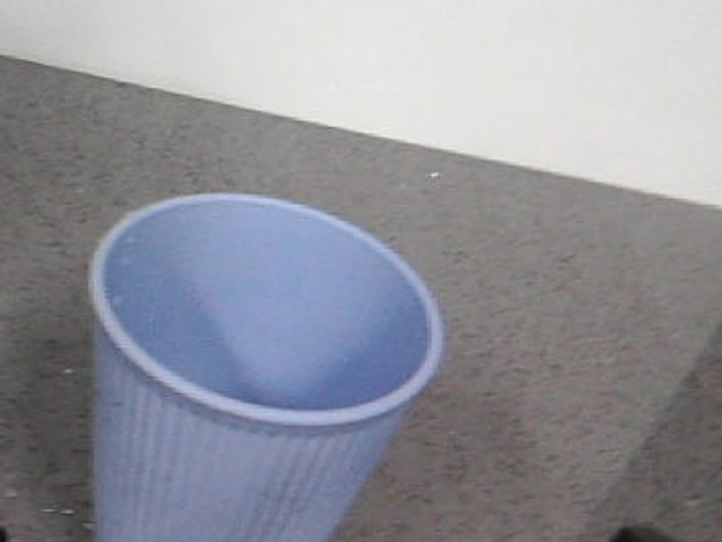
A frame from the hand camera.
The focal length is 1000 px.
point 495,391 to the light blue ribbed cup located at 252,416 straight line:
22 cm
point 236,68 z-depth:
53 cm
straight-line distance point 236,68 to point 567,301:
21 cm
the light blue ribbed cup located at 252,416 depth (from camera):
20 cm
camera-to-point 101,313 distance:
21 cm
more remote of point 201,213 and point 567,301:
Point 567,301
